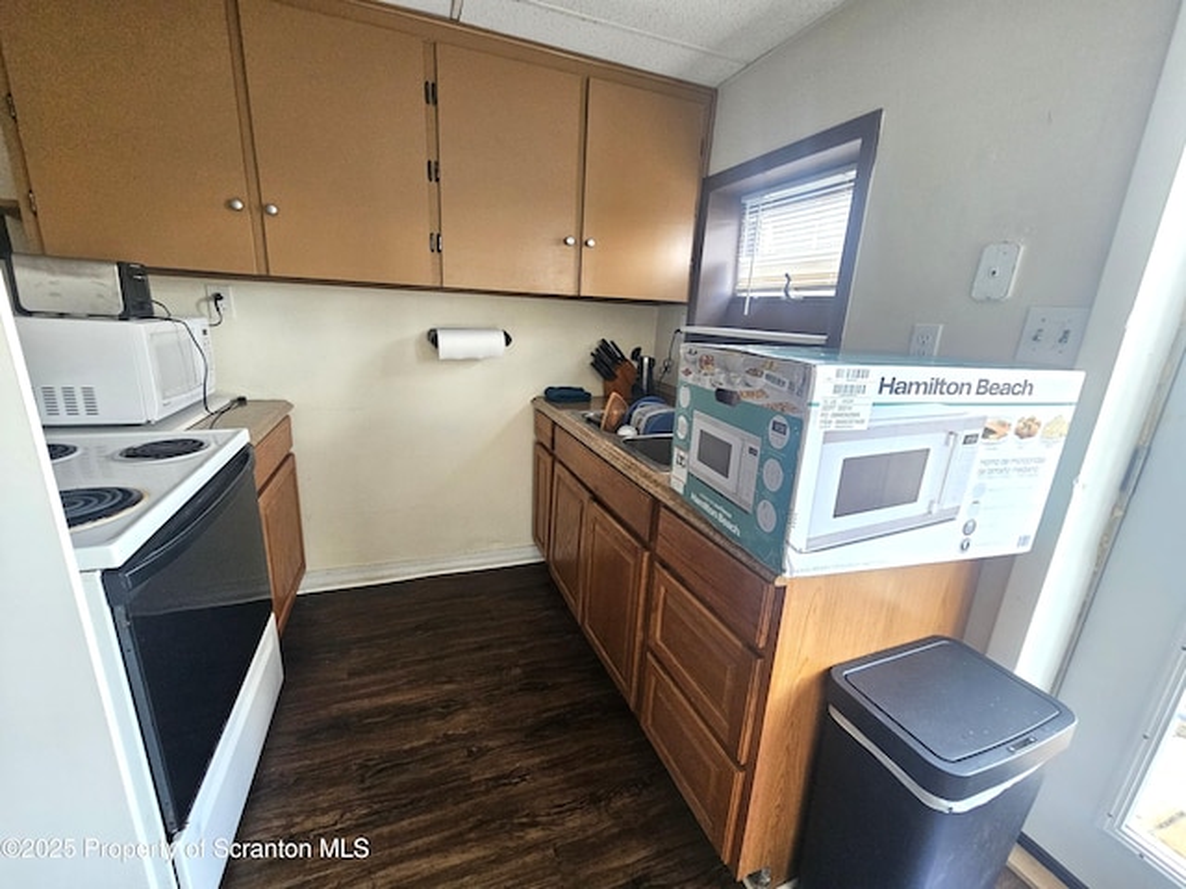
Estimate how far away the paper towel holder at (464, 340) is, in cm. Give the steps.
Endpoints: (428, 342), (511, 342)
Real size ≈ 36.9 cm
Size in pixels = 511 − 428 = 83 px
Focal length ≈ 490 px
Distance from the camera = focal length × real size / size in pixels = 490 × 36.9 / 83 = 217.8 cm
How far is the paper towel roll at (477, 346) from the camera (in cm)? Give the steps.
Endpoints: (435, 344), (510, 344)
Real size ≈ 33.0 cm
Size in pixels = 510 − 435 = 75 px
Distance from the camera = focal length × real size / size in pixels = 490 × 33.0 / 75 = 215.6 cm
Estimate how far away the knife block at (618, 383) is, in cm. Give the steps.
Endpoints: (627, 360), (627, 402)
Real size ≈ 20.7 cm
Size in pixels = 402 − 360 = 42 px
Distance from the camera = focal length × real size / size in pixels = 490 × 20.7 / 42 = 241.5 cm
